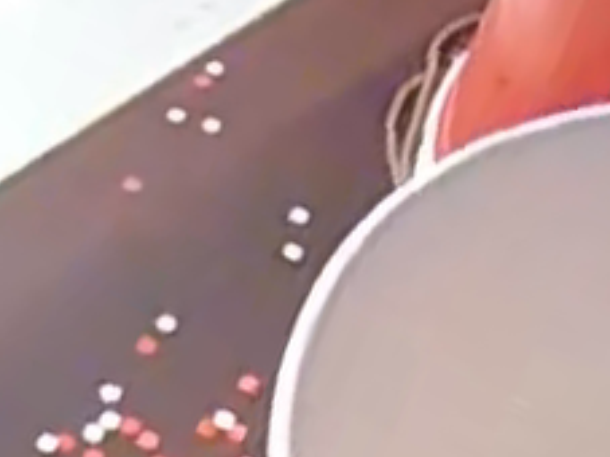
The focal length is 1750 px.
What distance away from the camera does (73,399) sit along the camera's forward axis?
1.433 ft

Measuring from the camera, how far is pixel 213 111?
0.507m

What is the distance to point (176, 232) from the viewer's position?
0.475 m

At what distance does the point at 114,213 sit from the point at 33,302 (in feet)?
0.122

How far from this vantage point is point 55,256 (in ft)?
1.537

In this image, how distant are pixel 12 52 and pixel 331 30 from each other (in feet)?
0.317

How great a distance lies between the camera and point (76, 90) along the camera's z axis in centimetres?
51.0

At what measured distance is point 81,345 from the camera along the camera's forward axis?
44.8 cm

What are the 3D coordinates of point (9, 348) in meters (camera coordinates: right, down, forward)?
(-0.076, 0.031, 0.446)

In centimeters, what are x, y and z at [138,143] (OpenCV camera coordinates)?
(-4.8, -2.4, 49.7)

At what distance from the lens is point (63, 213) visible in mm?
479

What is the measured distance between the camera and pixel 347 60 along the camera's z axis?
1.692ft

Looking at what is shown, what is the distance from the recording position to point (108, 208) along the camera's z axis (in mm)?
480

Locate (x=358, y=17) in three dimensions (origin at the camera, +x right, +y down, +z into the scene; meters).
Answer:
(0.016, -0.064, 0.532)

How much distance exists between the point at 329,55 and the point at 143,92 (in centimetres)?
5.6
